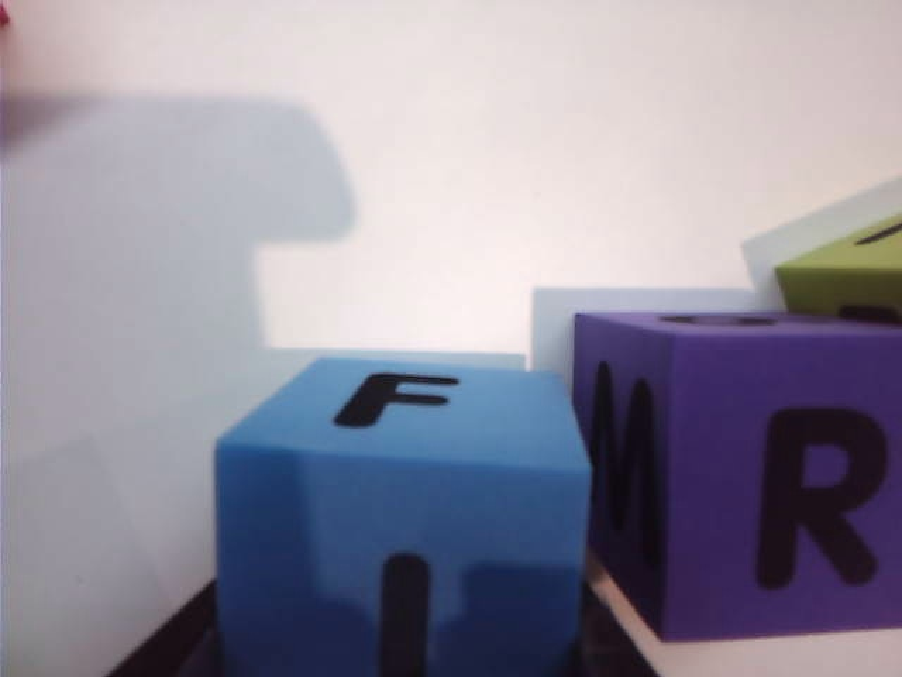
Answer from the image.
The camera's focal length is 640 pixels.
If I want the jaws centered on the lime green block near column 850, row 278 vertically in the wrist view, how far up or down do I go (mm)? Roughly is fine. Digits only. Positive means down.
-29
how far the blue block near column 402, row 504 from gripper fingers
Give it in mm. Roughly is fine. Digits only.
20
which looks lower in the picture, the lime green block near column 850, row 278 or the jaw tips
the jaw tips
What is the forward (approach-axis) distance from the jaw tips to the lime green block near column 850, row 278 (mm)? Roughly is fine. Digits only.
51
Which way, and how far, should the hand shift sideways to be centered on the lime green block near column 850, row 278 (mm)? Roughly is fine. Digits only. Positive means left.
-84
